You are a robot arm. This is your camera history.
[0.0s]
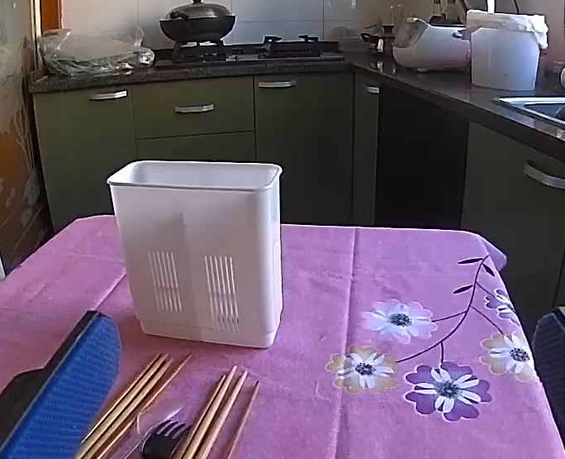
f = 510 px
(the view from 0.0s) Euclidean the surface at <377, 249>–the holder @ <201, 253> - 279 millimetres.
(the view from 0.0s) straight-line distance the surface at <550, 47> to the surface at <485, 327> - 1428 millimetres.
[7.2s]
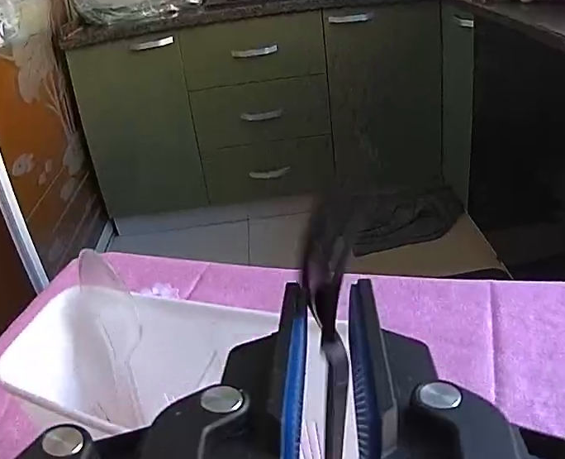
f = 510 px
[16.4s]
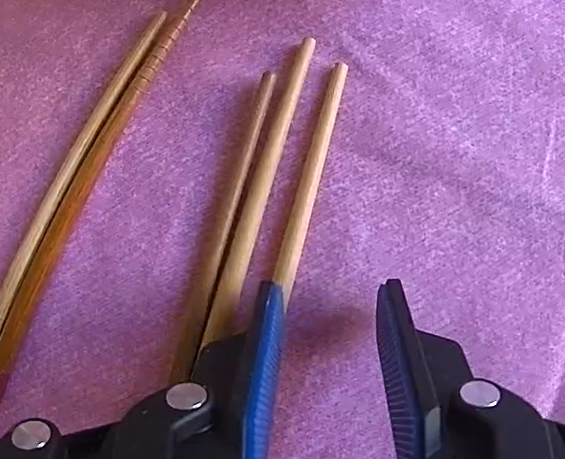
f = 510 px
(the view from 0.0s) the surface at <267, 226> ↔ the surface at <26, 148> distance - 1691 millimetres.
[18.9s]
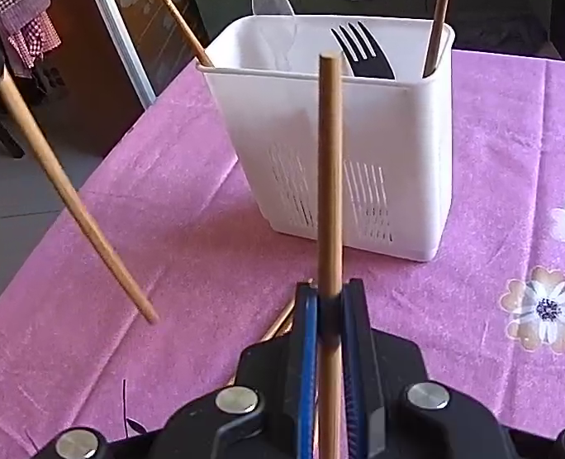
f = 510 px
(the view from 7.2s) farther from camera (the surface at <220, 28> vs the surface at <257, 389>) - The surface at <220, 28>.
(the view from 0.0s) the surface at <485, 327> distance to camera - 466 millimetres.
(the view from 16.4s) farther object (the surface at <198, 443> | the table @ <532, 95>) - The table @ <532, 95>.
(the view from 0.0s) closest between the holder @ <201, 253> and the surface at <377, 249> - The holder @ <201, 253>.
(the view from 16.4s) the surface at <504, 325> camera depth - 128 millimetres.
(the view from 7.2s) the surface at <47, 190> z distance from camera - 1429 millimetres.
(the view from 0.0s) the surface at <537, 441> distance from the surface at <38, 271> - 571 millimetres.
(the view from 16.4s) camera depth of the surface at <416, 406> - 80 millimetres.
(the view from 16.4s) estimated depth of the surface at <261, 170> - 140 millimetres.
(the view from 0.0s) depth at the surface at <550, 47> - 1481 millimetres.
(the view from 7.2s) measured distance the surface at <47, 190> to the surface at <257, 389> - 1523 millimetres.
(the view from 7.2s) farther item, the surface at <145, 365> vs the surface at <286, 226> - The surface at <286, 226>.
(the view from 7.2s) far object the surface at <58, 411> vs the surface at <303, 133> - The surface at <303, 133>.
